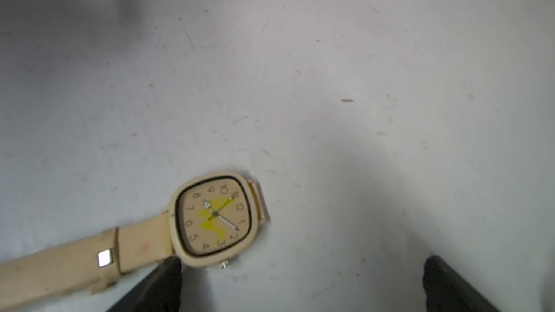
[INFO] horizontal and vertical end effector correction for the beige watch seen at (205, 226) (cm): left: 4.0 and up: 1.0
[INFO] jaw tips to the beige watch seen at (205, 226) forward along the approach axis (cm): 1.0
